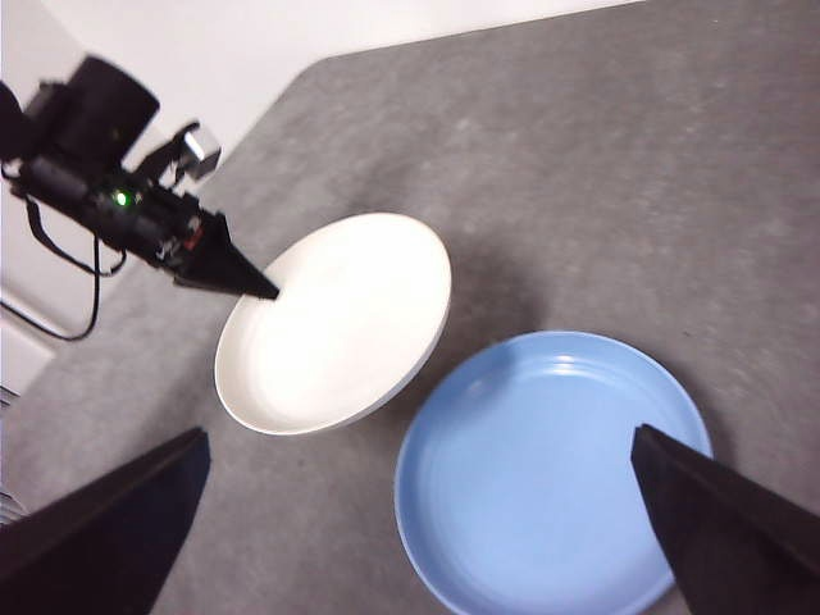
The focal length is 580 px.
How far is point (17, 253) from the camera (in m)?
1.242
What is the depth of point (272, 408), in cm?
41.0
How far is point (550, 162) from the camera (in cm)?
56.4
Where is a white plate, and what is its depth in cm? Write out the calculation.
Pixel: (309, 359)
Endpoints: (239, 422), (431, 230)
Size in the image = √((431 - 239)² + (422 - 230)²) = 272 px
Physical size ≈ 18.7 cm
Depth = focal length · physical size / size in the image = 580 · 18.7 / 272 = 39.9 cm
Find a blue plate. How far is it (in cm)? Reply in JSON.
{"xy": [522, 518], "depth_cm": 36.7}
